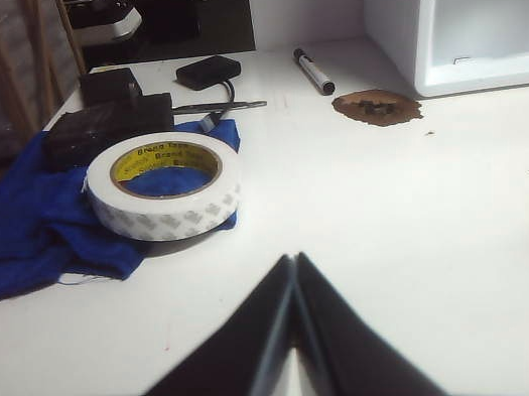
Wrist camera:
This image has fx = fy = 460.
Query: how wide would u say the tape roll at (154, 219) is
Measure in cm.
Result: 10.4 cm
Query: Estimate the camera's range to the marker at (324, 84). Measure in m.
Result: 0.544 m
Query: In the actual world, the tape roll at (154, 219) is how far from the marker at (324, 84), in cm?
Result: 30.1 cm
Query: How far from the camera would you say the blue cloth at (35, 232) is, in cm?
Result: 33.8 cm
